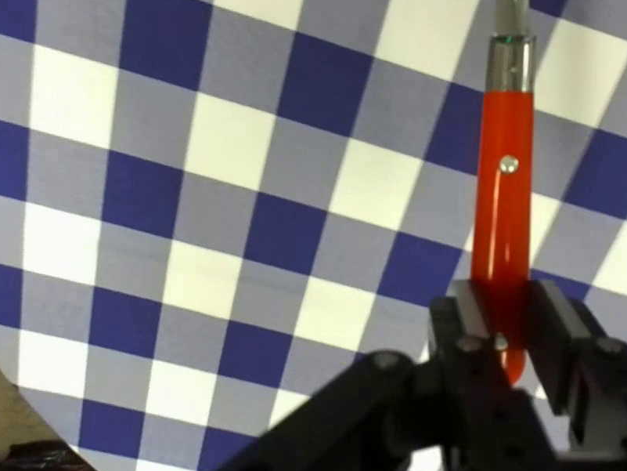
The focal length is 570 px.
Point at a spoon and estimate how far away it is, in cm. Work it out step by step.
Pixel: (506, 184)
Opposite edges: (477, 176), (532, 178)
Size in the image = √((532 - 477)² + (178 - 176)²) = 55 px
Actual size ≈ 1.5 cm
Distance from the camera = focal length · actual size / size in the image = 570 · 1.5 / 55 = 15.5 cm
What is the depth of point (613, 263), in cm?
34.0
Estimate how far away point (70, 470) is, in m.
1.308
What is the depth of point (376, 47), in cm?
29.0
